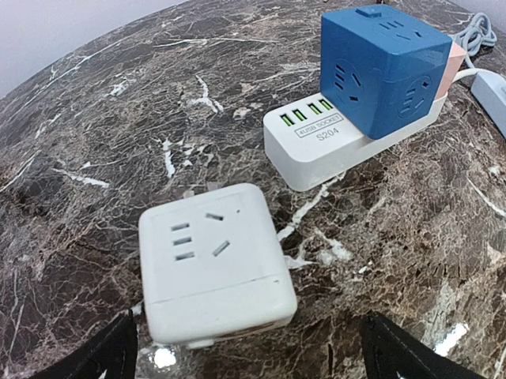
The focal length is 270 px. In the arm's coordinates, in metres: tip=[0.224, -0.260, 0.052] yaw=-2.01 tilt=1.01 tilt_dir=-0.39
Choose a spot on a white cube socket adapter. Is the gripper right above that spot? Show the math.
White cube socket adapter: pixel (209, 264)
Going straight down, the gripper lands at: (252, 334)
Gap right in the image ≈ -0.014 m
Gap up in the image ≈ 0.023 m
Image right, in the arm's axes = (cos(yaw), sin(yaw)) = (cos(-2.01), sin(-2.01)) = (-0.425, -0.905)
Image up, in the arm's axes = (-sin(yaw), cos(yaw)) = (0.905, -0.425)
Move = gap right × image right + gap up × image up = -0.014 × (-0.425, -0.905) + 0.023 × (0.905, -0.425) = (0.027, 0.003) m
New position = tip + move = (0.224, -0.260) + (0.027, 0.003) = (0.251, -0.257) m
Distance to move = √(0.027² + 0.003²) = 0.027 m
Lined up (within 0.02 m)? 0.027 ≥ 0.02, so no
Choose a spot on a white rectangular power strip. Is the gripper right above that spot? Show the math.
White rectangular power strip: pixel (312, 146)
Going straight down, the gripper lands at: (252, 334)
Gap right in the image ≈ 0.036 m
Gap up in the image ≈ 0.099 m
Image right, in the arm's axes = (cos(yaw), sin(yaw)) = (cos(-2.01), sin(-2.01)) = (-0.425, -0.905)
Image up, in the arm's axes = (-sin(yaw), cos(yaw)) = (0.905, -0.425)
Move = gap right × image right + gap up × image up = 0.036 × (-0.425, -0.905) + 0.099 × (0.905, -0.425) = (0.074, -0.075) m
New position = tip + move = (0.224, -0.260) + (0.074, -0.075) = (0.298, -0.335) m
Distance to move = √(0.074² + (-0.075)²) = 0.105 m
Lined up (within 0.02 m)? 0.105 ≥ 0.02, so no
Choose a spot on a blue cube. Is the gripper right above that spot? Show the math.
Blue cube: pixel (383, 67)
Going straight down, the gripper lands at: (252, 334)
Gap right in the image ≈ 0.068 m
Gap up in the image ≈ 0.102 m
Image right, in the arm's axes = (cos(yaw), sin(yaw)) = (cos(-2.01), sin(-2.01)) = (-0.425, -0.905)
Image up, in the arm's axes = (-sin(yaw), cos(yaw)) = (0.905, -0.425)
Move = gap right × image right + gap up × image up = 0.068 × (-0.425, -0.905) + 0.102 × (0.905, -0.425) = (0.063, -0.105) m
New position = tip + move = (0.224, -0.260) + (0.063, -0.105) = (0.287, -0.365) m
Distance to move = √(0.063² + (-0.105)²) = 0.122 m
Lined up (within 0.02 m)? 0.122 ≥ 0.02, so no
